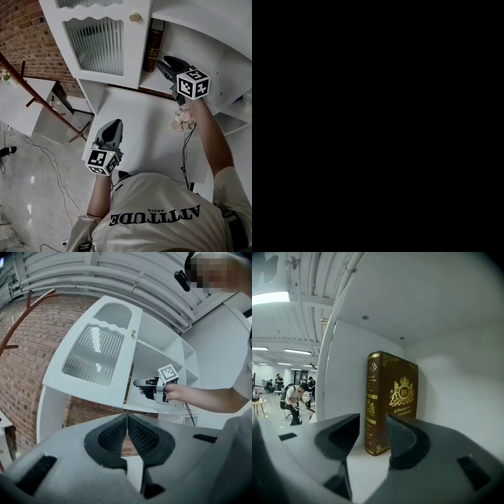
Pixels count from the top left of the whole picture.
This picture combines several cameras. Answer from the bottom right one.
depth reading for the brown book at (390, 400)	147 mm.
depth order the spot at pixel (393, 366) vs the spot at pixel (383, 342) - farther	The spot at pixel (383, 342).
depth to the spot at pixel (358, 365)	151 mm.
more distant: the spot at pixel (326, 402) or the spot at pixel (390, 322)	The spot at pixel (390, 322).
